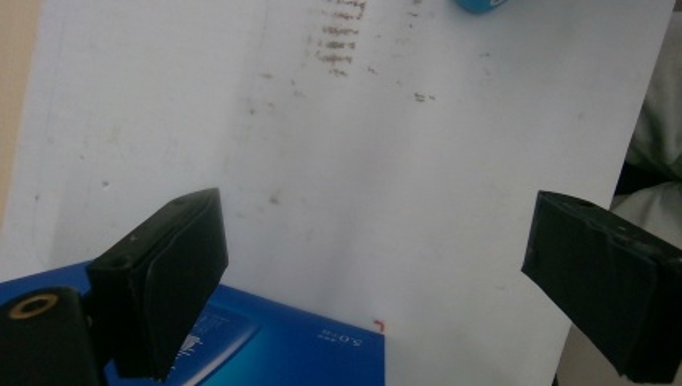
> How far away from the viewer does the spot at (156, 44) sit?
0.30 metres
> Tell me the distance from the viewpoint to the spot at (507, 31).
0.27 metres
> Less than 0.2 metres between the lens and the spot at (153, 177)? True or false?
false
